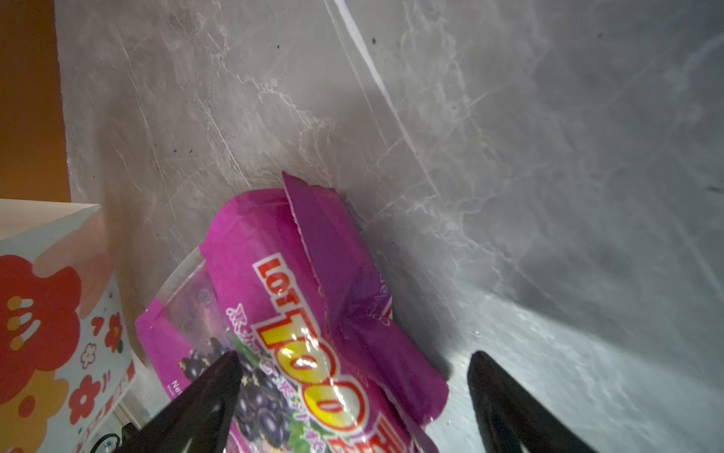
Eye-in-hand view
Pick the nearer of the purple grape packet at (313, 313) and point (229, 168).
The purple grape packet at (313, 313), it seems.

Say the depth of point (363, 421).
3.3 in.

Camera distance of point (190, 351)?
5.3 in.

